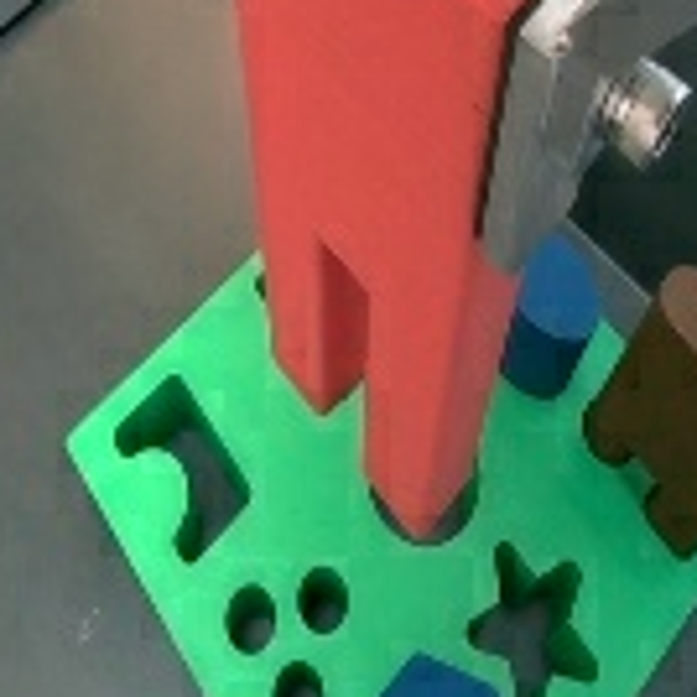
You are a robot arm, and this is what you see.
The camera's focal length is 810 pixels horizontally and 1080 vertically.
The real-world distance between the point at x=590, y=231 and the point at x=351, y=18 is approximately 38.3 cm.
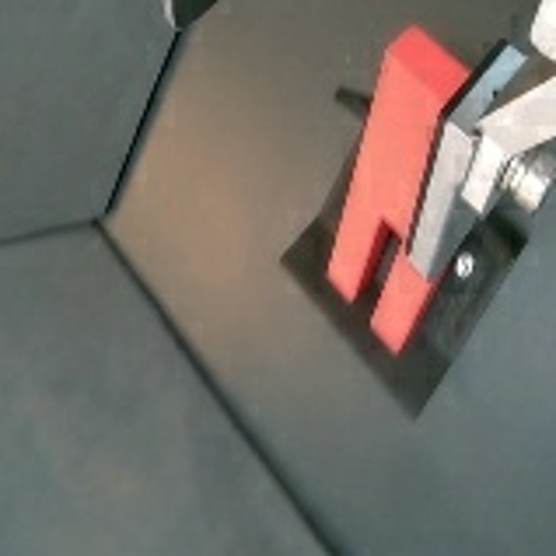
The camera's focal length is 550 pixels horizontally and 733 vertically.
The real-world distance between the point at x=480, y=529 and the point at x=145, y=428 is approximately 25.6 cm.
